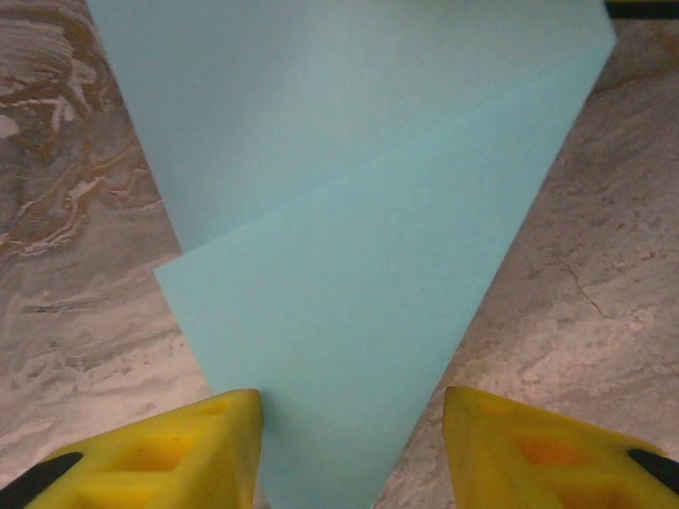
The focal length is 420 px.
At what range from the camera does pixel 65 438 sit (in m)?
0.119

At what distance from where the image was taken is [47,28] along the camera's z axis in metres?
0.118

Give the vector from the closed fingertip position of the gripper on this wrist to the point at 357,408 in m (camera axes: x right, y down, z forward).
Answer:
(0.002, 0.002, 0.006)

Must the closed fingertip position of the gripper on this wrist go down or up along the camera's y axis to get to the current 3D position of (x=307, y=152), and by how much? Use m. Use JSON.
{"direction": "up", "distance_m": 0.060}

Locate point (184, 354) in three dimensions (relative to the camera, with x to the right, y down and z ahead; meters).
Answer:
(-0.045, 0.028, 0.116)

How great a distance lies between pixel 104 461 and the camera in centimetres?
6.3

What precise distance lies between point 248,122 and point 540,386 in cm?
10.2

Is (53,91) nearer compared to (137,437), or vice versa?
(137,437)

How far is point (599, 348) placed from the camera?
0.355 ft

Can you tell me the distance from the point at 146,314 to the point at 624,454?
0.113m

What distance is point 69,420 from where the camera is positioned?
0.119 metres

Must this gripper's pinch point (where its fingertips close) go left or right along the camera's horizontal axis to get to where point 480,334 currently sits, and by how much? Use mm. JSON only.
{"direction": "right", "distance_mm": 35}

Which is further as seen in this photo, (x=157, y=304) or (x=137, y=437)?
(x=157, y=304)

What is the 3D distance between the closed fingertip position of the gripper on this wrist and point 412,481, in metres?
0.037

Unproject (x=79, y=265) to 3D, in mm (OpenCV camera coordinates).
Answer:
(-76, 3, 118)

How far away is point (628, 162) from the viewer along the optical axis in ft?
0.352

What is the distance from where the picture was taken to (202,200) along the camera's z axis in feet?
0.369

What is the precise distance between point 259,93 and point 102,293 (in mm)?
71

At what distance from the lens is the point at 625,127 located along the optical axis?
107 millimetres

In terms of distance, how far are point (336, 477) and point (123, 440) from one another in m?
0.057

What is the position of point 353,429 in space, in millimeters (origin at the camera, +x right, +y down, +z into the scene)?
(2, 43, 101)

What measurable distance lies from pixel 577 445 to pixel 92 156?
0.135 m

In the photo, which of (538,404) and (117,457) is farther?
(538,404)

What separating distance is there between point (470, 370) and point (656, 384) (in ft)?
0.157

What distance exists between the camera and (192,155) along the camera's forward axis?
11.1 centimetres
